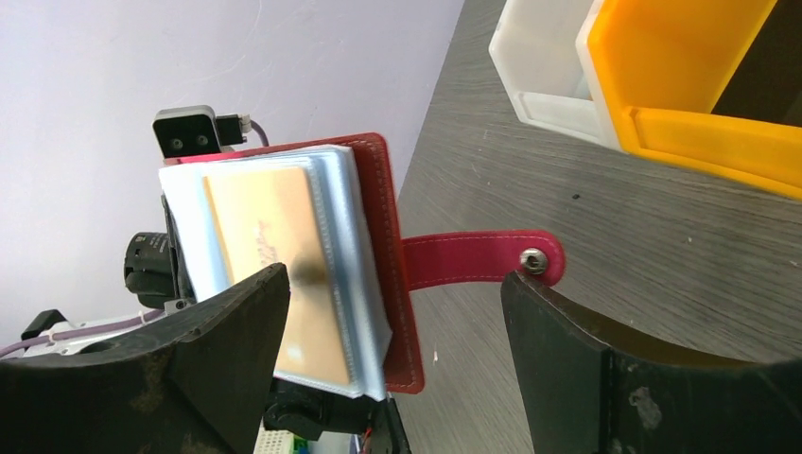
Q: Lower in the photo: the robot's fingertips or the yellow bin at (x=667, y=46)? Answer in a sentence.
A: In the photo, the robot's fingertips appear lower than the yellow bin at (x=667, y=46).
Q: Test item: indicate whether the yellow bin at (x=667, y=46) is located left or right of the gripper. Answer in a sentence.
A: It's right for the yellow bin.
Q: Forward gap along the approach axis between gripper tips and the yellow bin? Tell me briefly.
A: Something like 105 millimeters.
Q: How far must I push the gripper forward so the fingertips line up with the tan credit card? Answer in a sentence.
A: That'd be 18 millimeters.
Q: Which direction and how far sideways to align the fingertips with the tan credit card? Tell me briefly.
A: Roughly 48 millimeters left for the tan credit card.
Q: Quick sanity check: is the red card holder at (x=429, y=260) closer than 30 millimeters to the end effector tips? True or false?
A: True.
